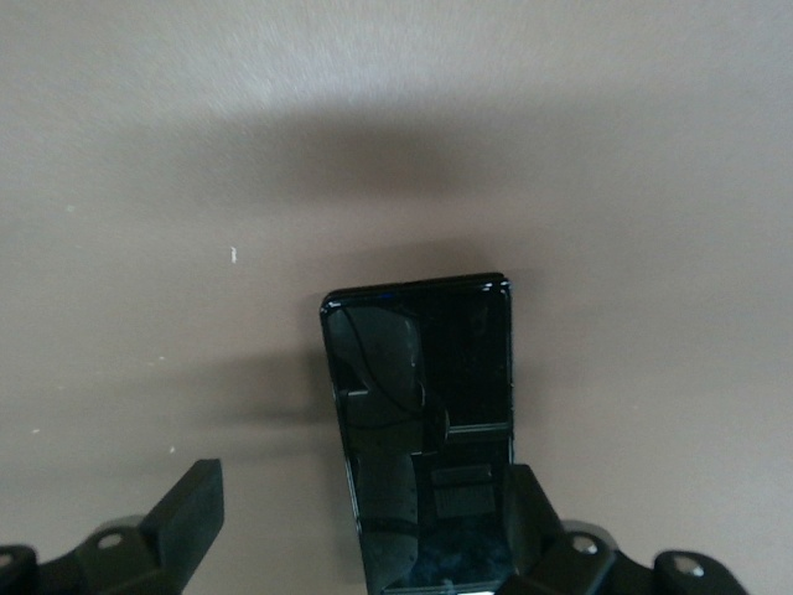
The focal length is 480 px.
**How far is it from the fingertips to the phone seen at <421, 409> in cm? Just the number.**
3.7

